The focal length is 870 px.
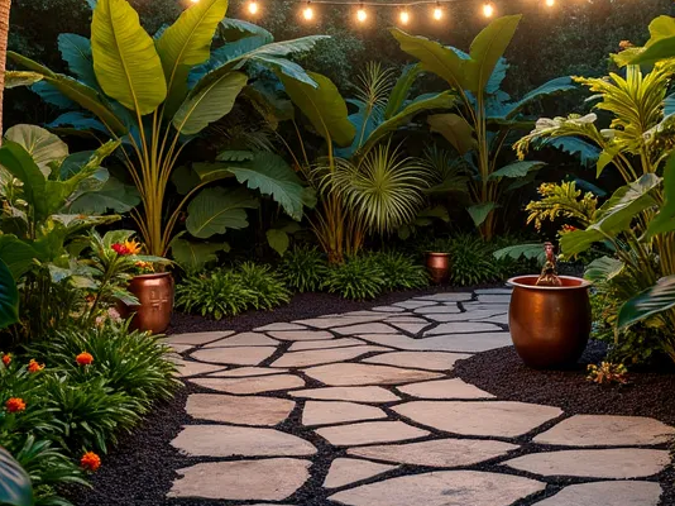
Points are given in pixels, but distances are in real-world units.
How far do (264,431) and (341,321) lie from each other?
8.25 ft

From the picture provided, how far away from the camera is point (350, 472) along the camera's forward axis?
306 centimetres

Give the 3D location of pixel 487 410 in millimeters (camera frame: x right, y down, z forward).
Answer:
(644, 666, 3775)

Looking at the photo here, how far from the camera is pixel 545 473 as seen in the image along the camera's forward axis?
2.96 m

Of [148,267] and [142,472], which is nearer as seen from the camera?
[142,472]

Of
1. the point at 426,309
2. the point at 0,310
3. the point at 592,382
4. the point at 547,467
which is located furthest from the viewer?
the point at 426,309

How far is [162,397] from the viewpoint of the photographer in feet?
12.9

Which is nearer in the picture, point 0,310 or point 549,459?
point 0,310

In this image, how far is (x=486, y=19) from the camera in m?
10.3

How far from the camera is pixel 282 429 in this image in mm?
3581

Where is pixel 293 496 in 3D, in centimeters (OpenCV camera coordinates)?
(-13, 76, 285)

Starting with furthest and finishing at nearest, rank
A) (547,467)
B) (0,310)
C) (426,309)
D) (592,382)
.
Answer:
(426,309)
(592,382)
(547,467)
(0,310)

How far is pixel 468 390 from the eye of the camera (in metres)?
4.12

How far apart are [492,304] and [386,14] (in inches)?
189

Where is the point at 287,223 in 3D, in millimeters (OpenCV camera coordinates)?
(-427, -266, 7587)

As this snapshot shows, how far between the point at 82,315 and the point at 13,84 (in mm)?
1926

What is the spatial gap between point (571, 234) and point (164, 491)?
1.78m

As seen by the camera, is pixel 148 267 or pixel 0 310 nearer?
pixel 0 310

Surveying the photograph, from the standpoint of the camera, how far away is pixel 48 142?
5.12 meters

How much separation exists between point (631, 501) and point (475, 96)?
596 centimetres

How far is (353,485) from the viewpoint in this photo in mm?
2938

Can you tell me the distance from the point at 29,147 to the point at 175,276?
6.70 ft

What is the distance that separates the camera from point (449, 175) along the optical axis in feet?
27.6
